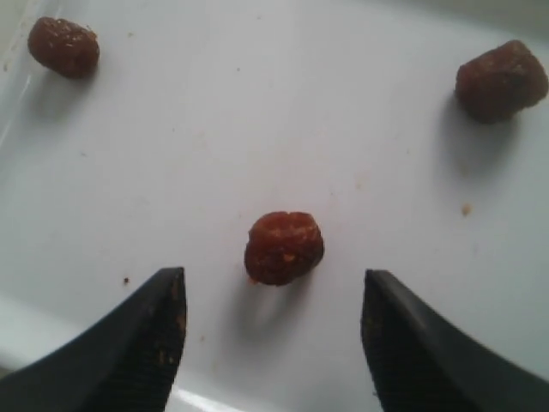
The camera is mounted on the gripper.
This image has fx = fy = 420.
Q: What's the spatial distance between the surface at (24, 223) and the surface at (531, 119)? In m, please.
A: Straight line: 0.197 meters.
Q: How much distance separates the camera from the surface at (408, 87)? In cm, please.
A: Its depth is about 16.3 centimeters.
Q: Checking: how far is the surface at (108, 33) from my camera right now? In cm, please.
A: 17.8 centimeters or so.
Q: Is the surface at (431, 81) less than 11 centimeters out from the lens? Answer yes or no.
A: no
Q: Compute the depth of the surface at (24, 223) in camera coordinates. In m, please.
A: Approximately 0.168 meters.
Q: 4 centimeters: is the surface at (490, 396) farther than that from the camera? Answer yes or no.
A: yes
